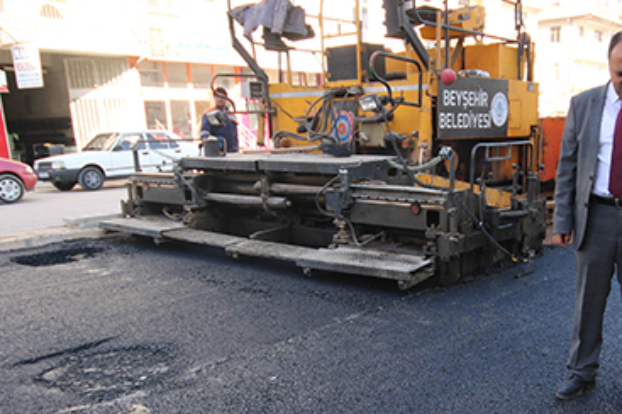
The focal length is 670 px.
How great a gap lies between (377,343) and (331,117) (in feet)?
13.1

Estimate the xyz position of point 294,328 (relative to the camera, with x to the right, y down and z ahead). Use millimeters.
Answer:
(-111, 938, 5208)

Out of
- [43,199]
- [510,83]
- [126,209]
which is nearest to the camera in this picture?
[510,83]

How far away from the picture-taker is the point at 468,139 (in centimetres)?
745

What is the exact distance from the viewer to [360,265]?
597cm

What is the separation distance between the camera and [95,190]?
19.5 meters

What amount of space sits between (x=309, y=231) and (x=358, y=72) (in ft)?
6.62

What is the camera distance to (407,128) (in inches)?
291

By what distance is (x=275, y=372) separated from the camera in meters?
4.31

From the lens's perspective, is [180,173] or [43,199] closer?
[180,173]

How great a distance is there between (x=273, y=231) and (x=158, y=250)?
5.85 ft

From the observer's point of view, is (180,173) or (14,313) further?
(180,173)

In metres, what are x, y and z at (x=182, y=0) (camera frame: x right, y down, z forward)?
(-4.36, -7.31, 26.76)

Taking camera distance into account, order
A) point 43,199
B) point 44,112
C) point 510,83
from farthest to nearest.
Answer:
point 44,112, point 43,199, point 510,83

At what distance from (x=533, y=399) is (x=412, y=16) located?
4.79 m

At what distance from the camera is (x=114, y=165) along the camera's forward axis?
65.4ft

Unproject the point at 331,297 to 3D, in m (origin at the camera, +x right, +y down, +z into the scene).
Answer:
(0.20, 0.81, 6.01)

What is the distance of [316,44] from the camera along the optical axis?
31.8 metres

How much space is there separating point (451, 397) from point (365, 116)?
4.46 m

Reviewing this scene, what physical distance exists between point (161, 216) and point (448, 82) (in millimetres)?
4567

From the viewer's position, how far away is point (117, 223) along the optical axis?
920 centimetres

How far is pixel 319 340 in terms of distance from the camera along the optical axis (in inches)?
192

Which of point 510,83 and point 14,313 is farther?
point 510,83
